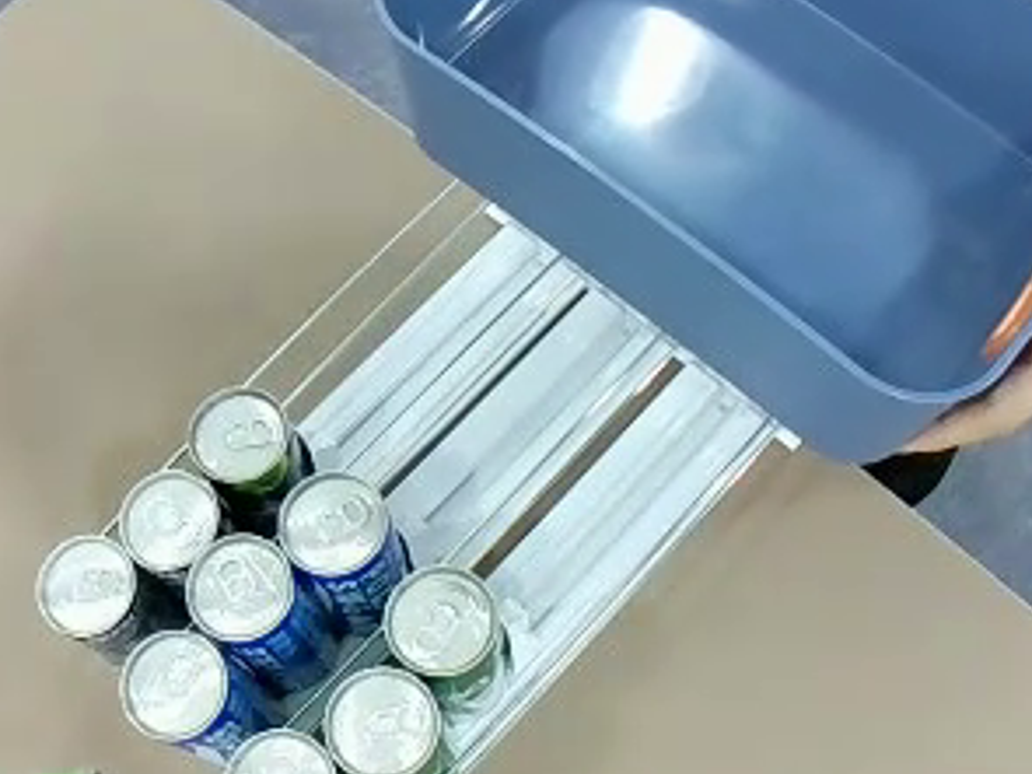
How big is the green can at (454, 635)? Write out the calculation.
Physical span ≈ 6.7 cm
Opposite edges: (403, 584), (502, 683)
Apparent span = √((502 - 403)² + (683 - 584)²) = 140 px
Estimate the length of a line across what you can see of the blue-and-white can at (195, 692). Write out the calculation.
Physical span ≈ 5.0 cm
Opposite edges: (151, 738), (225, 663)
Apparent span = √((225 - 151)² + (738 - 663)²) = 105 px
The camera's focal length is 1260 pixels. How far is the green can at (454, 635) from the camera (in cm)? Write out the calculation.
Distance = focal length × physical span / apparent span = 1260 × 6.7 / 140 = 60.3 cm
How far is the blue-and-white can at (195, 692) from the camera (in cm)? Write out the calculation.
Distance = focal length × physical span / apparent span = 1260 × 5.0 / 105 = 60.0 cm
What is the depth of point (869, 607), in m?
0.681
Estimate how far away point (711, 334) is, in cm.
47.6
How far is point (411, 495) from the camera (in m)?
0.728
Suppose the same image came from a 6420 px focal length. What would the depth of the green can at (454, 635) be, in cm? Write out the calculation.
Distance = focal length × physical span / apparent span = 6420 × 6.7 / 140 = 307.2 cm
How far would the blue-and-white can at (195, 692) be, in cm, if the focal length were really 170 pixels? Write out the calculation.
Distance = focal length × physical span / apparent span = 170 × 5.0 / 105 = 8.1 cm
